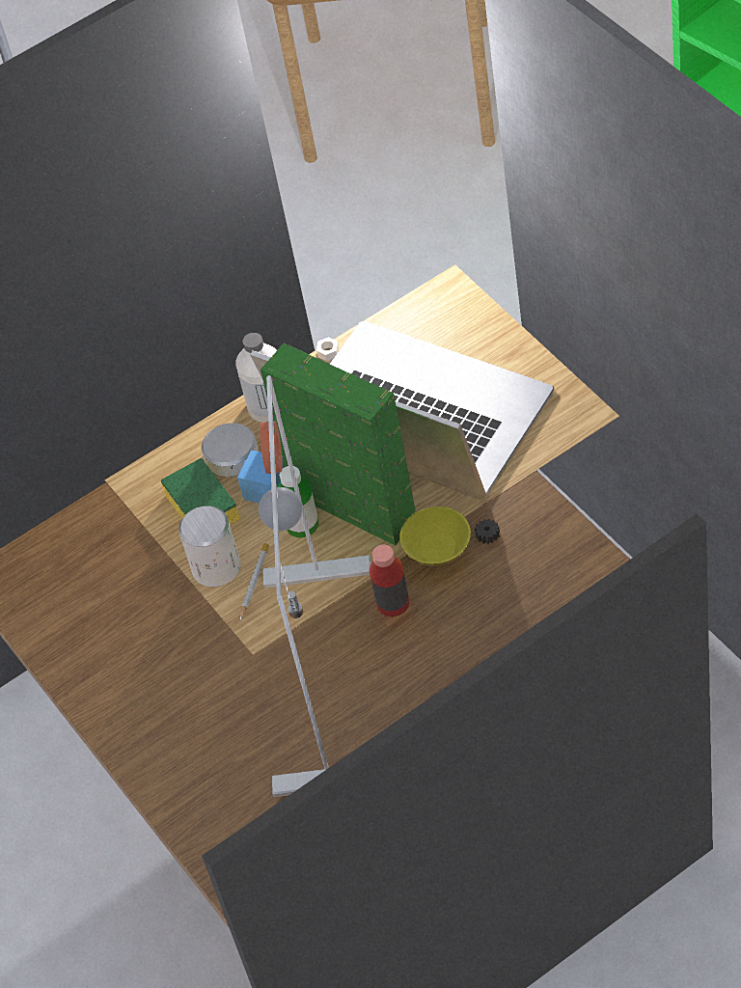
The Euclidean distance from the laptop @ [450, 394] to the can @ [209, 546] measures 0.49 m.
The distance between the camera and the laptop @ [450, 394] comes out to 3.56 m.
The distance between the lens and the bottle @ [388, 582] is 3.27 m.
The can @ [209, 546] appears at a camera distance of 3.32 m.
